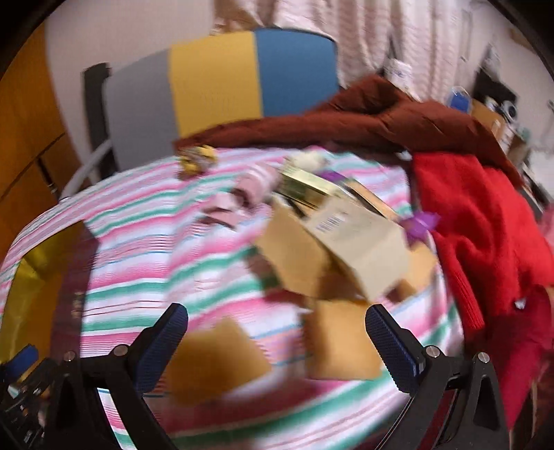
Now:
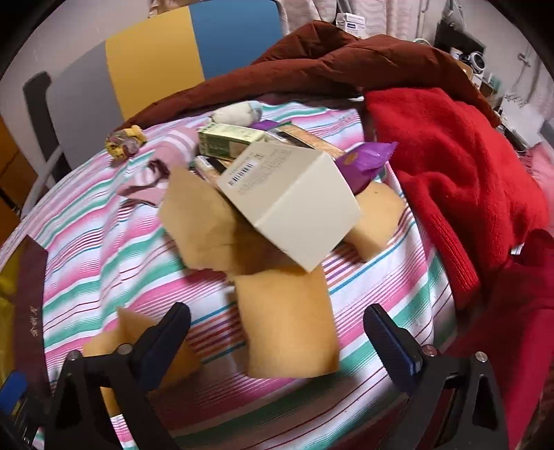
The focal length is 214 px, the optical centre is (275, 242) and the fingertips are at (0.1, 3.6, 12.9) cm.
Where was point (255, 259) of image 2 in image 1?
[331, 289]
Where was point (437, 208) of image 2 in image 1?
[459, 265]
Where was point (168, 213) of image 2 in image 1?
[271, 245]
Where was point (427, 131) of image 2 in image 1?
[460, 198]
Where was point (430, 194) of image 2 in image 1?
[455, 253]
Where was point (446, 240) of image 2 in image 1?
[463, 291]
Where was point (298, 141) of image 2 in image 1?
[364, 201]
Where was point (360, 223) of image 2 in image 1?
[406, 274]
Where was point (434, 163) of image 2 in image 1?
[461, 228]
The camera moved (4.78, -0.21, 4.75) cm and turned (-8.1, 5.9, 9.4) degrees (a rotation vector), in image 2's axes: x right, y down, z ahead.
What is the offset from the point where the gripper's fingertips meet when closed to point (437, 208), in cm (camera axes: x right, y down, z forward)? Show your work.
Match in image 1: (459, 265)
Lens distortion: too large to triangulate
Estimated depth: about 15.7 cm
Right of the camera: about 15.4 cm
Down from the camera: about -3.2 cm
Offset = (right, down, depth) - fingertips = (15.4, -3.2, 15.7) - (0.1, 3.6, 12.9) = (15.3, -6.8, 2.8) cm
Between the fingers? no
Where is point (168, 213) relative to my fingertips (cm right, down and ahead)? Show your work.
Match in image 1: (271, 245)
Lens distortion: too large to triangulate
Estimated depth: about 13.6 cm
Right of the camera: about -7.5 cm
Down from the camera: about -2.0 cm
Offset = (right, down, depth) - fingertips = (-7.5, -2.0, 13.6) - (0.1, 3.6, 12.9) = (-7.6, -5.6, 0.7) cm
Between the fingers? no
